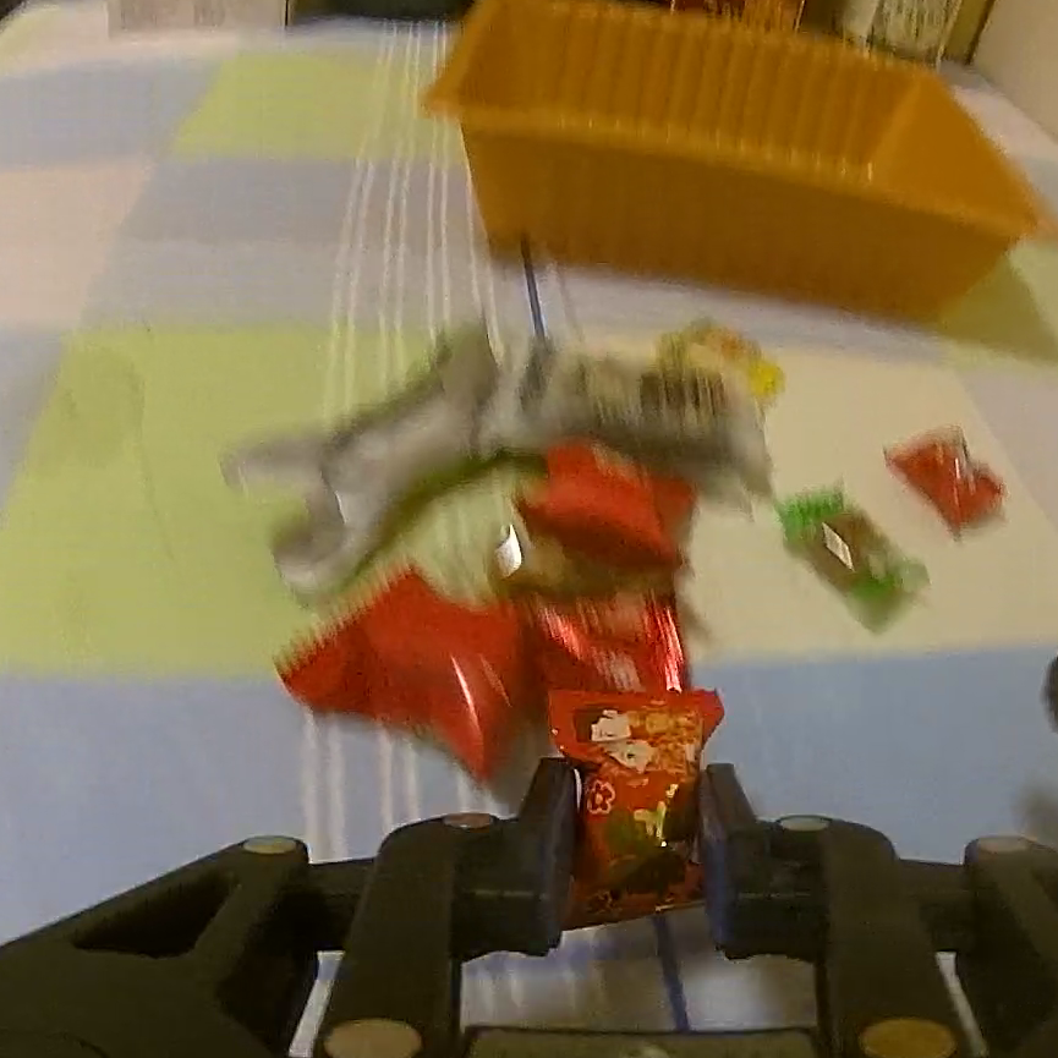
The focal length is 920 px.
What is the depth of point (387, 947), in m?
0.074
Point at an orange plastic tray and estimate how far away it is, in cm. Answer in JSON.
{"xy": [628, 136], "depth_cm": 30.9}
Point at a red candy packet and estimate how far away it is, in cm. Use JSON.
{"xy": [641, 744], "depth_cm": 14.8}
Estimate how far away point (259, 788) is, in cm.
19.2
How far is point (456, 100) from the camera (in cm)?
31.8
